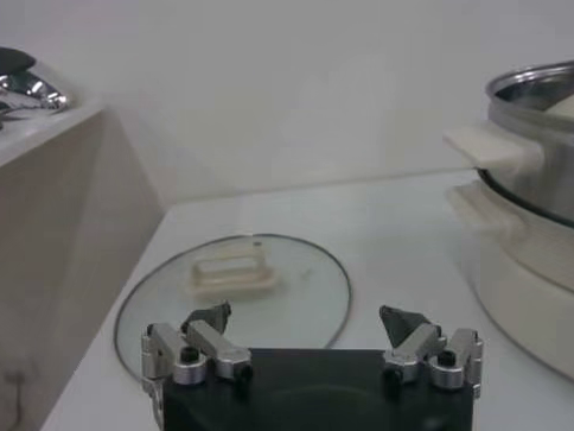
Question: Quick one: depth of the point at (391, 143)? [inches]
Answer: Approximately 27.2 inches.

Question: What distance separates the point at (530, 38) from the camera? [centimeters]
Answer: Approximately 60.3 centimeters.

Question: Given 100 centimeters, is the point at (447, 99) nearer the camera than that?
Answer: Yes.

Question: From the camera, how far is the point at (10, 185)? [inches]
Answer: Approximately 28.9 inches.

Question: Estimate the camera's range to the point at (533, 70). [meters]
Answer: Approximately 0.389 meters.

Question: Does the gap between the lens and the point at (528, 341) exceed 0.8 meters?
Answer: No.

